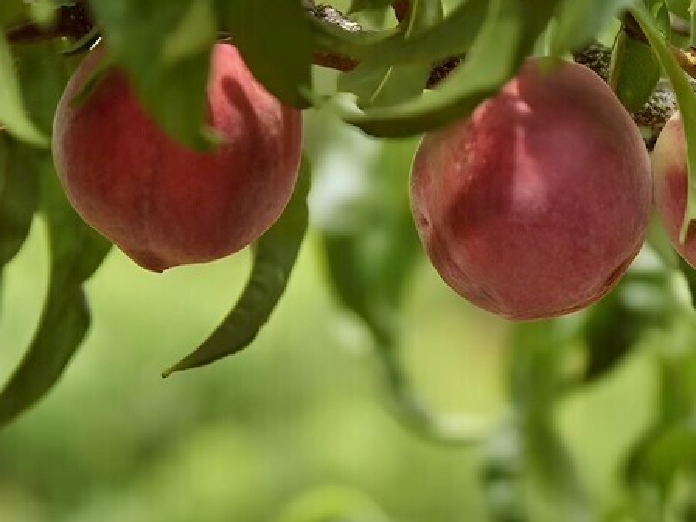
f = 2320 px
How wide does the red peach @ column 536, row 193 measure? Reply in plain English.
It's about 6.6cm across.
